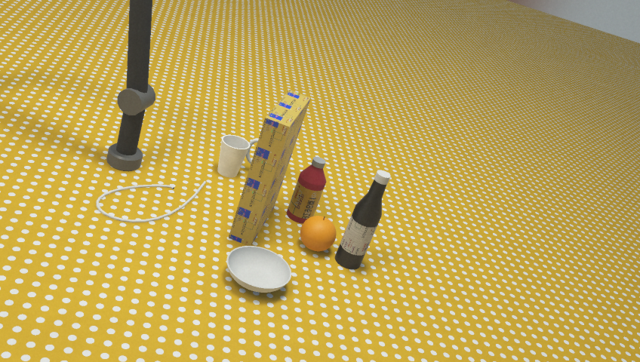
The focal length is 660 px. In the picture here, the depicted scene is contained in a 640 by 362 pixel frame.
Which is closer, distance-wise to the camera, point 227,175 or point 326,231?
point 326,231

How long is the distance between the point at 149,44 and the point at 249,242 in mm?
469

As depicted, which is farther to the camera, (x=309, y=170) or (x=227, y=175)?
(x=227, y=175)

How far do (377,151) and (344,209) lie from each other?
430 millimetres

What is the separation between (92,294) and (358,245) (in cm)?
55.5

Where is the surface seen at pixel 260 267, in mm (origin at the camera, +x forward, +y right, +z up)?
(1337, -120, -176)

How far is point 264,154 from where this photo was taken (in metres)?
1.301

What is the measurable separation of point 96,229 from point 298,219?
0.462 meters

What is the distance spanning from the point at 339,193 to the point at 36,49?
98.1 cm

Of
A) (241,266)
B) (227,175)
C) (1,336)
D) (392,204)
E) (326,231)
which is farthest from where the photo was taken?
(392,204)

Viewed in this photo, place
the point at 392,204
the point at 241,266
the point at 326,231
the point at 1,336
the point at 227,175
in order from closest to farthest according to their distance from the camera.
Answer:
the point at 1,336 → the point at 241,266 → the point at 326,231 → the point at 227,175 → the point at 392,204

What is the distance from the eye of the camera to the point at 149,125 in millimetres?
1723

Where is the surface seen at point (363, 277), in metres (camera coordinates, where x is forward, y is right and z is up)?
(1.433, 0.095, -0.210)

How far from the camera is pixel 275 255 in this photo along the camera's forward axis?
1343 millimetres

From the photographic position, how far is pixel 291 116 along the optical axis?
131.1 cm

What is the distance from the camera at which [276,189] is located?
4.820 feet

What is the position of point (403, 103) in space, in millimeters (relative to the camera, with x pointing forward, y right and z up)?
(2527, 320, 297)

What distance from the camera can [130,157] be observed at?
1486 mm

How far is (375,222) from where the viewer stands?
1.390 metres

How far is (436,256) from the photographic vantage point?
160.8 centimetres

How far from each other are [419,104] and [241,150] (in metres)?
1.178

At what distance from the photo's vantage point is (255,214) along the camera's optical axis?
4.466ft
